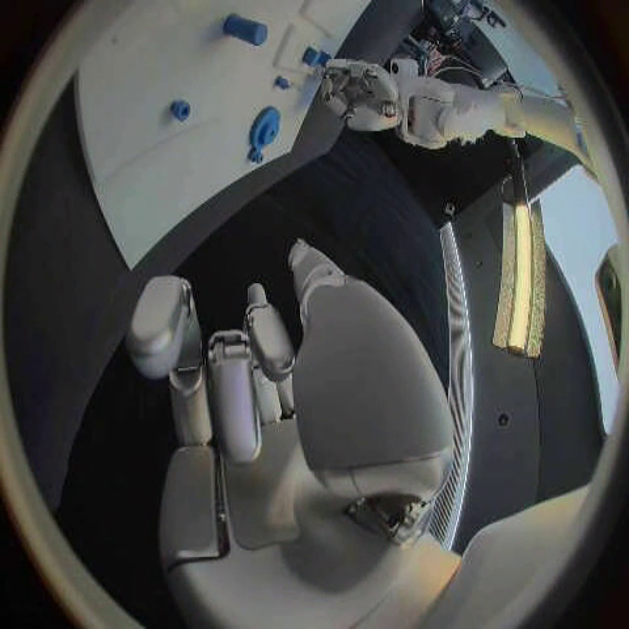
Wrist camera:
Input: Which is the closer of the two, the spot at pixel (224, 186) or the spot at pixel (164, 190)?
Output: spot at pixel (164, 190)
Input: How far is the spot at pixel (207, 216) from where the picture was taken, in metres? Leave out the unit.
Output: 0.26
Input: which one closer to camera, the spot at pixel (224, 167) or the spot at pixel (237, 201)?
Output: spot at pixel (224, 167)
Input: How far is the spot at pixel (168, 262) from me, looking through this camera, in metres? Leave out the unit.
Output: 0.23
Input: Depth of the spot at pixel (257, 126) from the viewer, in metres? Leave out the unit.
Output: 0.19
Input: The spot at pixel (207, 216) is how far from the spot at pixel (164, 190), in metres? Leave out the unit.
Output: 0.13
